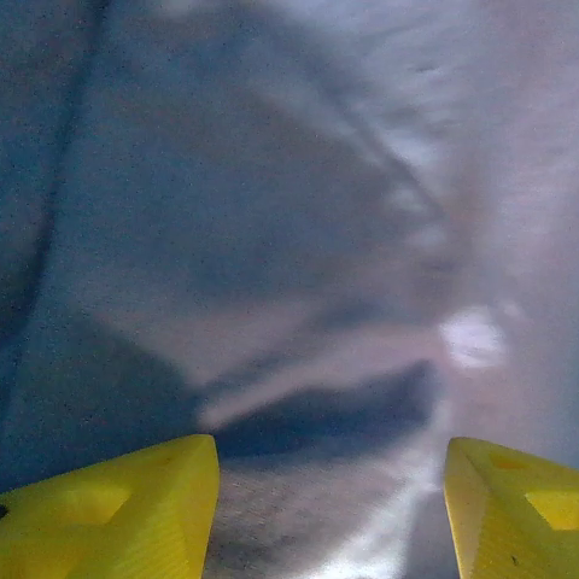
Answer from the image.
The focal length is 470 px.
**how far left right up down to get on the fabric at pixel (337, 235)
Report lengths in meters. Answer in a sentence.**
Jog 0.001 meters right and 0.034 meters up.

**How far ahead, along the approach direction, is the fabric at pixel (337, 235) from the gripper fingers? Report lengths in meters. Tell me briefly.**
Approximately 0.037 meters.

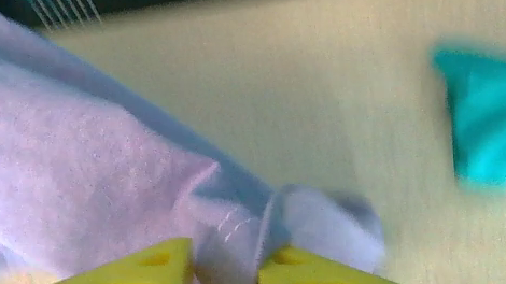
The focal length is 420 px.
**How far ahead, along the approach direction, is the cloth at pixel (14, 159) from the gripper fingers? Report lengths in meters. Tell me briefly.**
Approximately 0.043 meters.

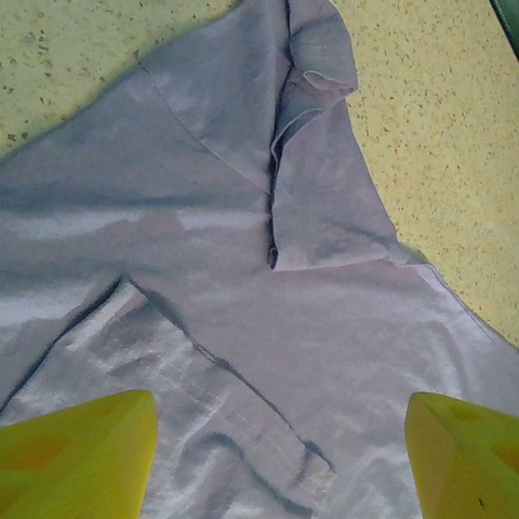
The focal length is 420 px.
**How far ahead, along the approach direction, is the fabric at pixel (191, 245) from the gripper fingers? Report lengths in meters. Tell me briefly.**
Approximately 0.122 meters.

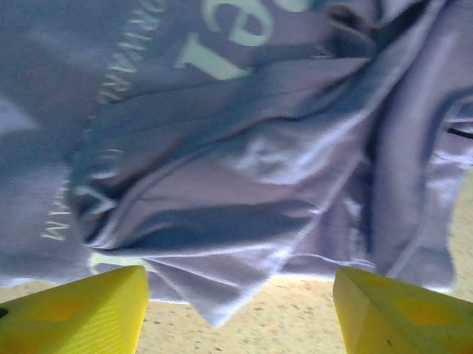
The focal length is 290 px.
**How far ahead, along the approach direction, is the fabric at pixel (227, 145) from the gripper fingers? Report lengths in meters. Tell me briefly.**
Approximately 0.055 meters.

